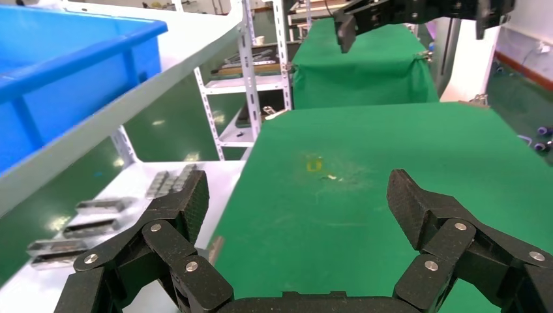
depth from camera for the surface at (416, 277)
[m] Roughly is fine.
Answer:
Approximately 0.08 m
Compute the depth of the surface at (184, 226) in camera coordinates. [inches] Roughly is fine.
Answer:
Approximately 5 in
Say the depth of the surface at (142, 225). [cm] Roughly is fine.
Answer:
Approximately 11 cm
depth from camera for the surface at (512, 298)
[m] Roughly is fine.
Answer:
Approximately 0.09 m
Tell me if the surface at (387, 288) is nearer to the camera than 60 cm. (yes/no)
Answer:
Yes
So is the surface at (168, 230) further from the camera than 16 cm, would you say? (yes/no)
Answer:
No
